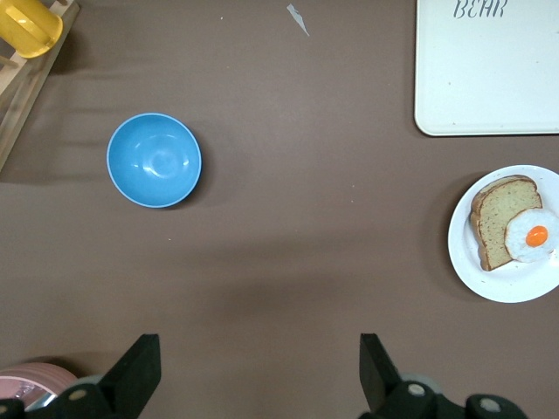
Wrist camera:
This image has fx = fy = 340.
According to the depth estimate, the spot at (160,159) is 523 millimetres from the camera.
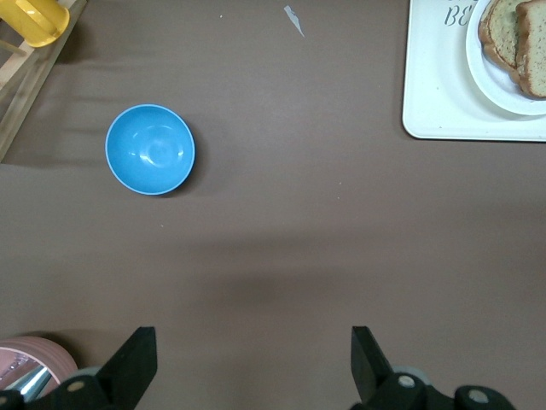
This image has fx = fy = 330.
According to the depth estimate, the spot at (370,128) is 540 millimetres from the camera.
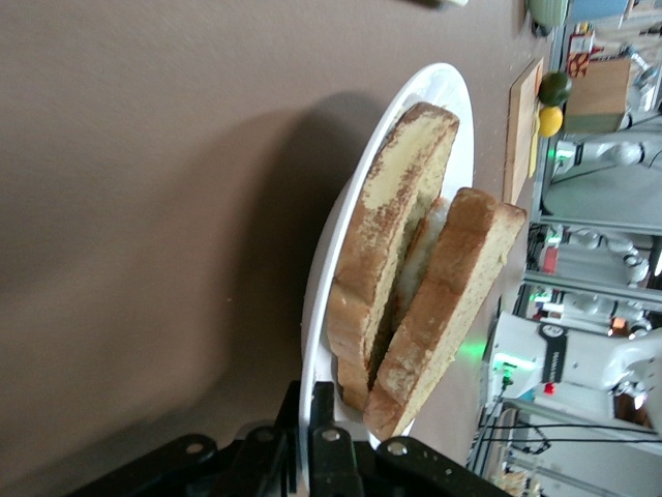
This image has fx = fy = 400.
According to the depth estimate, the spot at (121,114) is 102 millimetres from the camera.
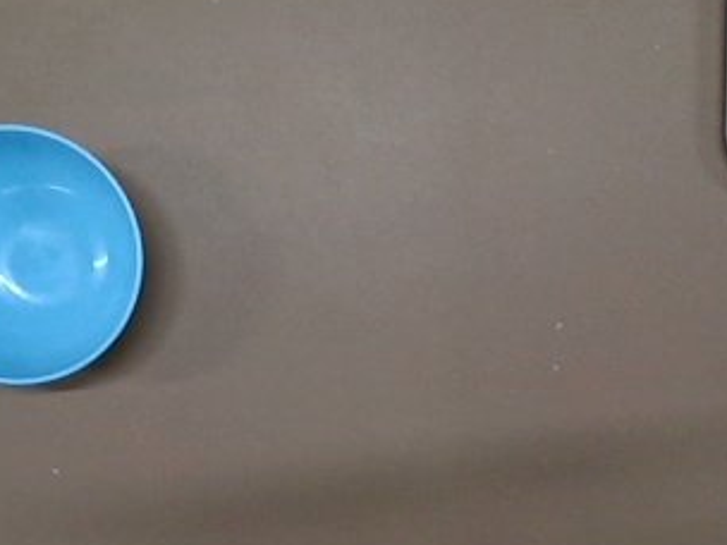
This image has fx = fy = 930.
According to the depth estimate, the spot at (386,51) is 544 millimetres from the camera.
